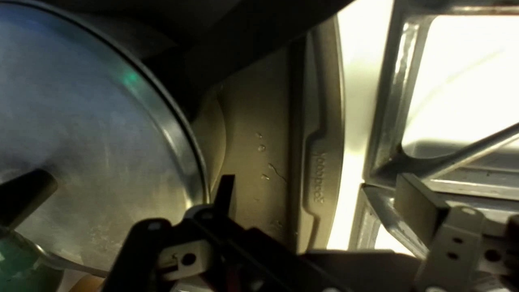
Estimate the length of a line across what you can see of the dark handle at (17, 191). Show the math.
Actual size ≈ 1.7 cm
Endpoints: (8, 181), (34, 210)
Size in pixels = sqrt((34 - 8)^2 + (210 - 181)^2) = 39 px
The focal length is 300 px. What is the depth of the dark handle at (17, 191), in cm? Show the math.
Depth = focal length * actual size / size in pixels = 300 * 1.7 / 39 = 13.1 cm
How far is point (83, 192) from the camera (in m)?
0.150
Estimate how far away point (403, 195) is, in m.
0.151
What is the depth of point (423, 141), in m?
0.197
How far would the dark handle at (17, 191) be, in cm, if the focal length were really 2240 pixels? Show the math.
Depth = focal length * actual size / size in pixels = 2240 * 1.7 / 39 = 97.6 cm
